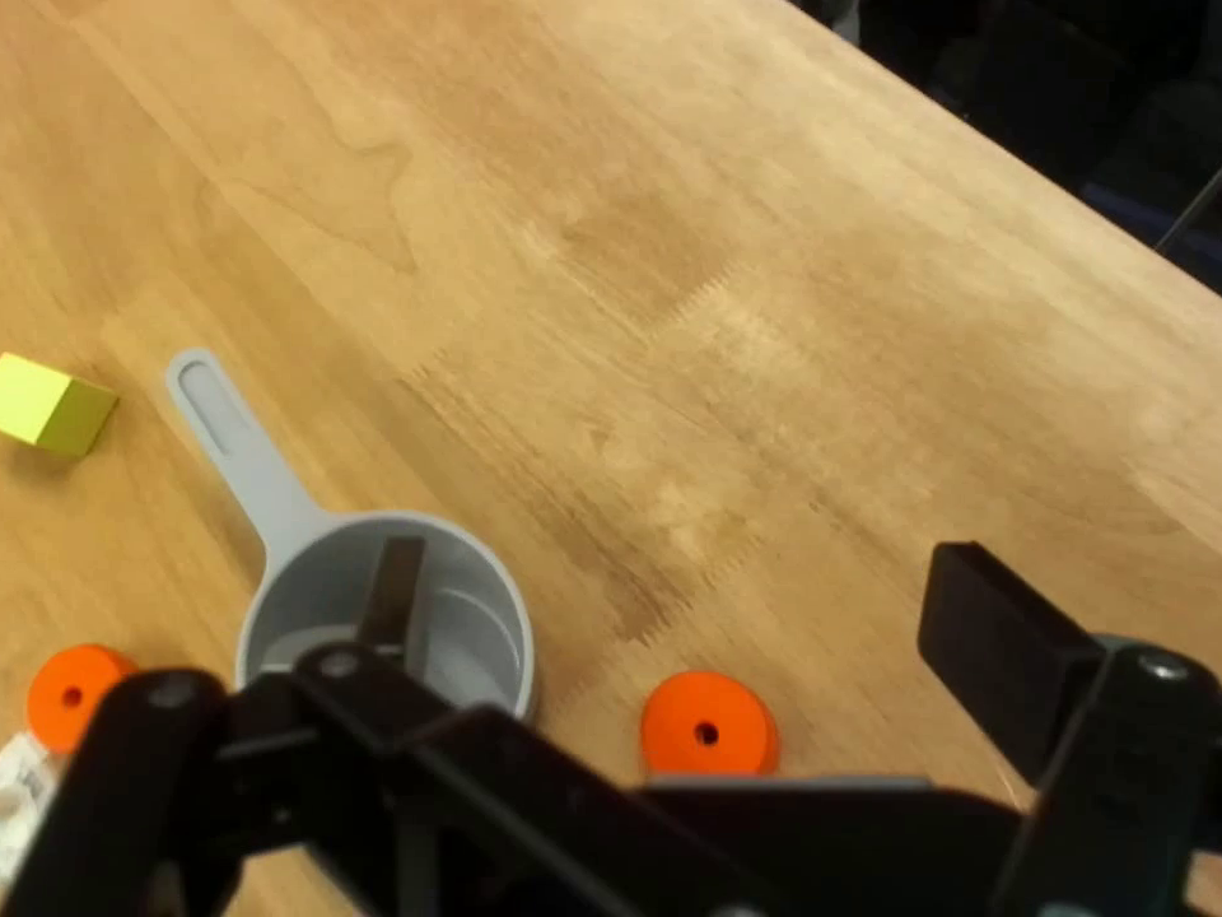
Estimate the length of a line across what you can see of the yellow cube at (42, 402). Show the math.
Physical size ≈ 2.8 cm
Endpoints: (27, 442), (55, 371)
Size in pixels = sqrt((55 - 27)^2 + (442 - 371)^2) = 76 px
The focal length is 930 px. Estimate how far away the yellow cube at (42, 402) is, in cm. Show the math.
Depth = focal length * physical size / size in pixels = 930 * 2.8 / 76 = 34.3 cm
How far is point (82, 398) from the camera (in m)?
0.355
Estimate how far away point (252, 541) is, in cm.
34.2
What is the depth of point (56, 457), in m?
0.370
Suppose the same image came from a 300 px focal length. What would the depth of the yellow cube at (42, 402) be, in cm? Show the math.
Depth = focal length * physical size / size in pixels = 300 * 2.8 / 76 = 11.1 cm
